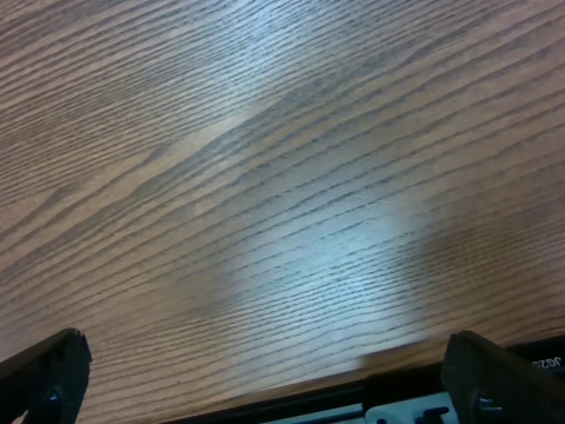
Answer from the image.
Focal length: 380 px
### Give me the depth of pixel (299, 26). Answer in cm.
19.5 centimetres

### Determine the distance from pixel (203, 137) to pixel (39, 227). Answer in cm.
13.2 centimetres

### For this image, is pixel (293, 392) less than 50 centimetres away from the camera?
yep

